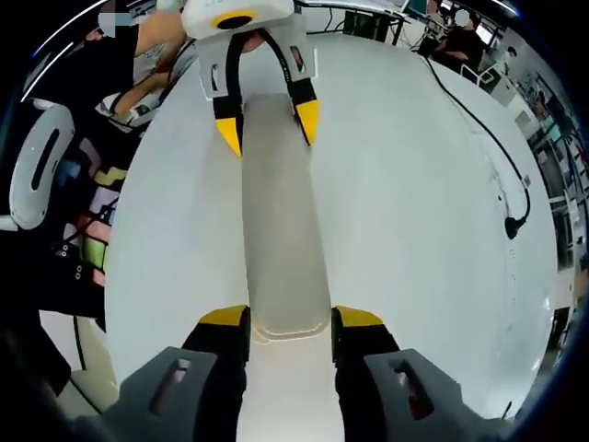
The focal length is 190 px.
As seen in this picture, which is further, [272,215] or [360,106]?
[360,106]

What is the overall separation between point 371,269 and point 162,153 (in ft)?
0.912

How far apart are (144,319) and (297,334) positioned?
0.167 m

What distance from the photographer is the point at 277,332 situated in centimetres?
11.6

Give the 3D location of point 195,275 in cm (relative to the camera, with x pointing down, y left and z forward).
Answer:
(5.1, 8.9, 15.9)

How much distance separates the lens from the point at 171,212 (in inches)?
7.02

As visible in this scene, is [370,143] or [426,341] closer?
[426,341]

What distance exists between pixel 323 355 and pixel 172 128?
0.327 meters

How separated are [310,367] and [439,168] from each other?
26.6 cm

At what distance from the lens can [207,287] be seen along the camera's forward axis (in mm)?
155

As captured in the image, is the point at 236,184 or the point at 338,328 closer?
the point at 338,328

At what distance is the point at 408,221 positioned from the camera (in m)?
0.169

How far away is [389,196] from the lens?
17.7cm

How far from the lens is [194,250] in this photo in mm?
166

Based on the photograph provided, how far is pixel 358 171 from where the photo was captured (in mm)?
186

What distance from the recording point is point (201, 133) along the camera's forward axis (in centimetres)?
21.0

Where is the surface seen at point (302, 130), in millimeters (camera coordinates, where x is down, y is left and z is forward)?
(-88, -10, 176)

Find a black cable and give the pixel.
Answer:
[516, 171]
